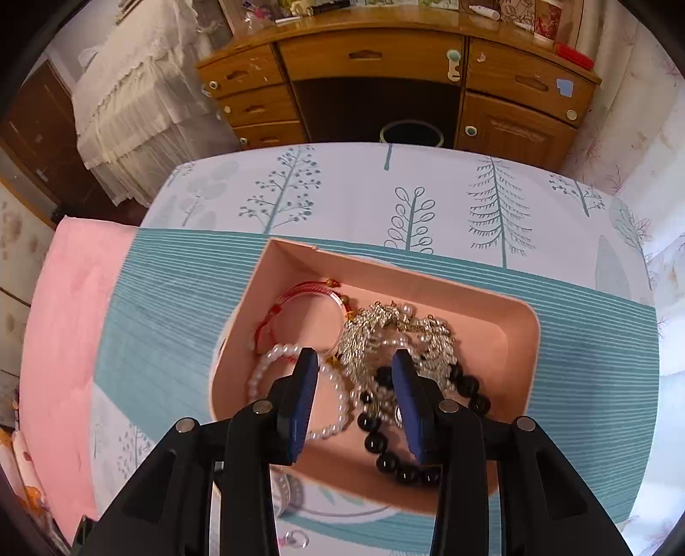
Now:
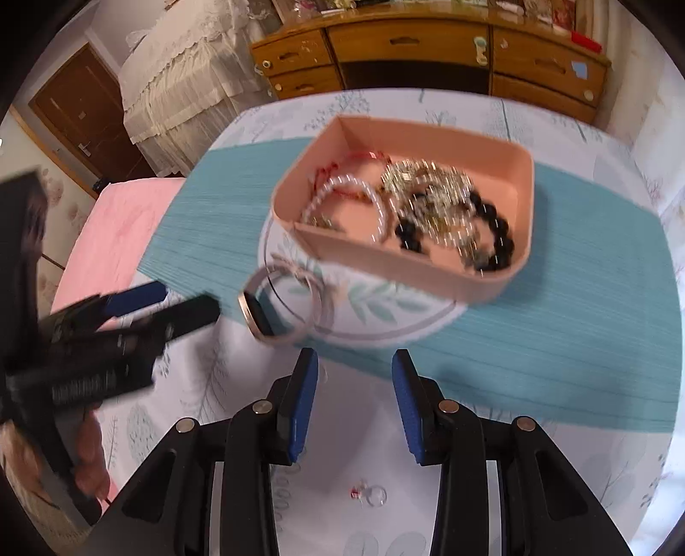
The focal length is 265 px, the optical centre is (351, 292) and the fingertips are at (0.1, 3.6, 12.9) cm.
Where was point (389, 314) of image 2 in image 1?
[358, 500]
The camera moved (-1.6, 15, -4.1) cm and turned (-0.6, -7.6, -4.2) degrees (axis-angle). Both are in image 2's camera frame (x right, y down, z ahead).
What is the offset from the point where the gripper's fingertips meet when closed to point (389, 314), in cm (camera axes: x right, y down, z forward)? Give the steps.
In image 1: (358, 500)
Lens distortion: too large to triangulate
Estimated depth ≈ 20.9 cm
Right of the camera = (x - centre x) * depth / focal length = (389 - 351) * 20.9 / 265 = 3.0 cm
Down from the camera = (y - centre y) * depth / focal length = (314 - 292) * 20.9 / 265 = 1.7 cm
Offset = (right, down, depth) - fingertips = (3.0, 1.7, 20.9) - (0.1, 3.6, 12.9) = (2.9, -1.9, 8.0) cm
Between the fingers? no
